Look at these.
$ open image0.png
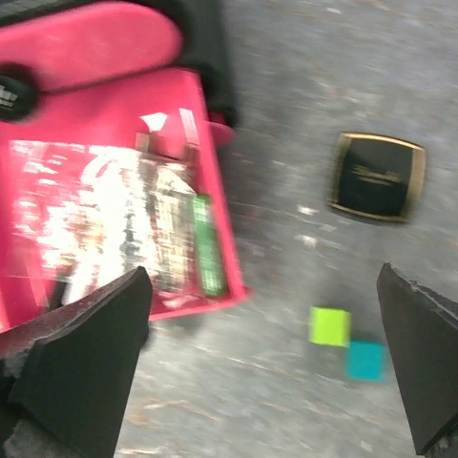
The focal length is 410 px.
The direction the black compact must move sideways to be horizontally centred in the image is left.
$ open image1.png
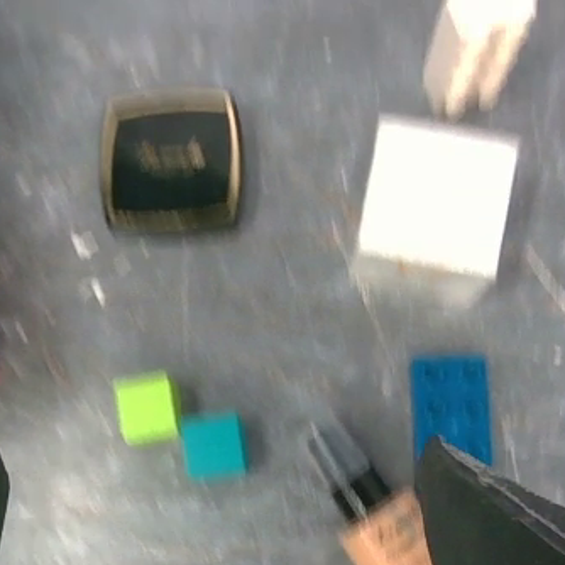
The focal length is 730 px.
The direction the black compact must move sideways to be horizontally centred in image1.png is right.
